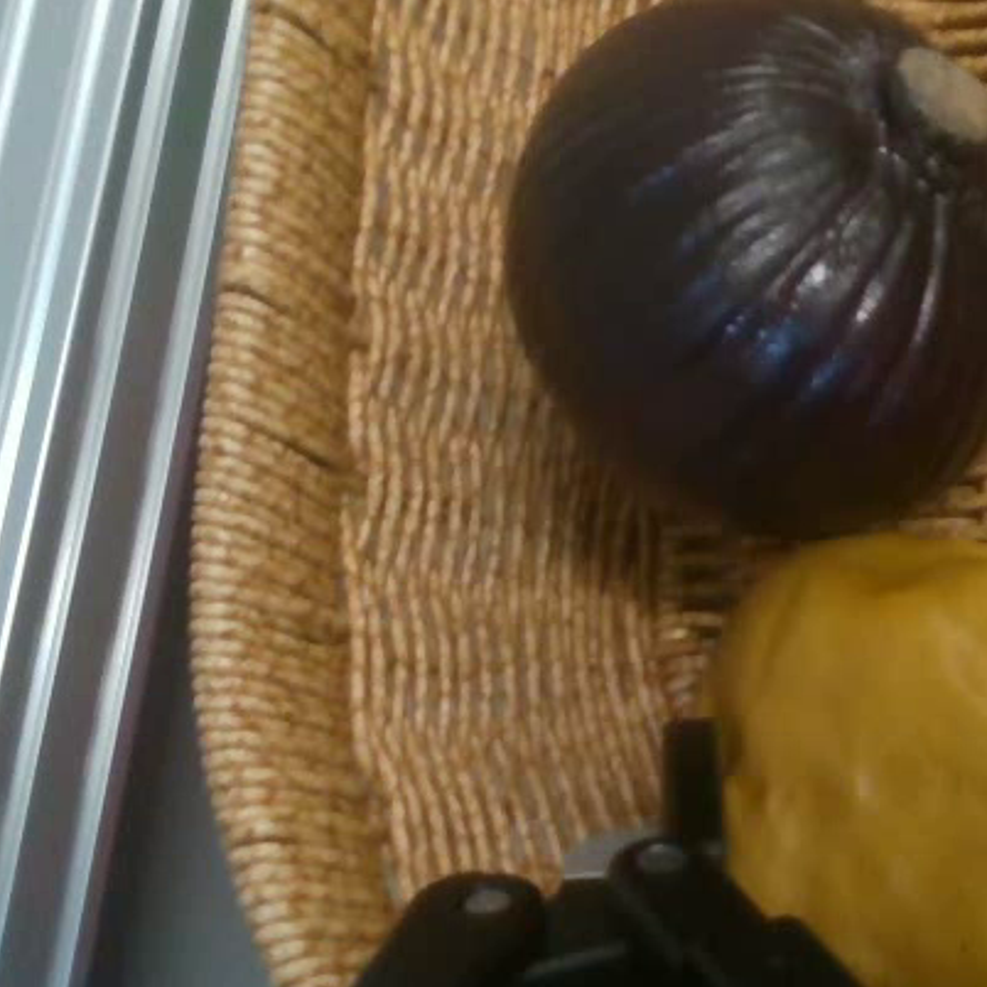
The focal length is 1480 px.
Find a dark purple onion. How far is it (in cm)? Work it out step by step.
Position in the image: (786, 246)
Edge pixels: (666, 493), (902, 20)
Size in pixels = √((902 − 666)² + (493 − 20)²) = 529 px
Actual size ≈ 6.5 cm
Depth = focal length × actual size ÷ size in pixels = 1480 × 6.5 ÷ 529 = 18.2 cm
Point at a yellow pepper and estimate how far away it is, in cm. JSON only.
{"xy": [917, 786], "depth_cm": 16.4}
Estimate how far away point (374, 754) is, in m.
0.211
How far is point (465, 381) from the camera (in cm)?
23.1
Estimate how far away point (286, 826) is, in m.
0.197
